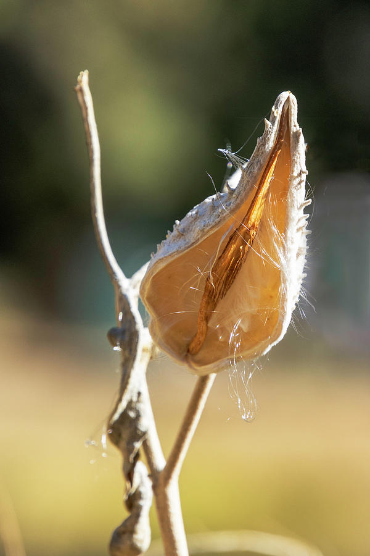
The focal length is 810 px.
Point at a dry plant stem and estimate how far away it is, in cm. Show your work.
Pixel: (188, 427)
Endpoints: (164, 484), (211, 373)
Span in pixels = sqrt((211 - 164)**2 + (484 - 373)**2) = 121 px
True span ~ 3.7 cm
Depth = focal length * true span / span in pixels = 810 * 3.7 / 121 = 24.8 cm
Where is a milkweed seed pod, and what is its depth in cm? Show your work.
Pixel: (236, 257)
Endpoints: (187, 363), (295, 101)
Span in pixels = sqrt((295 - 187)**2 + (363 - 101)**2) = 283 px
True span ~ 8.1 cm
Depth = focal length * true span / span in pixels = 810 * 8.1 / 283 = 23.2 cm
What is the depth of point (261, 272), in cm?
23.4
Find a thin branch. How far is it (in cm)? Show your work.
Pixel: (95, 179)
Endpoints: (81, 71), (112, 281)
Span in pixels = sqrt((112 - 81)**2 + (281 - 71)**2) = 212 px
True span ~ 7.2 cm
Depth = focal length * true span / span in pixels = 810 * 7.2 / 212 = 27.5 cm
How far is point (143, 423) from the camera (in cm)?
24.9
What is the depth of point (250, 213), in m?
0.223
